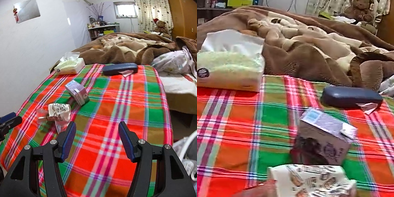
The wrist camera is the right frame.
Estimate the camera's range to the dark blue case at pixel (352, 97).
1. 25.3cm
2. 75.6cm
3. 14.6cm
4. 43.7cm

4

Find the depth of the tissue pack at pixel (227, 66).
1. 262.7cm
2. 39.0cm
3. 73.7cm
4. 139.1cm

2

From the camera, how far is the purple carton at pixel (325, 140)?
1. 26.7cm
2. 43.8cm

1

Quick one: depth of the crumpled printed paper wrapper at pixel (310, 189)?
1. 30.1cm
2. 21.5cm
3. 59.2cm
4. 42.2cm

2

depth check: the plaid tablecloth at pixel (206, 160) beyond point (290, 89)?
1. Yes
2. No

2

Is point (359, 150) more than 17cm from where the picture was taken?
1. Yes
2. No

1

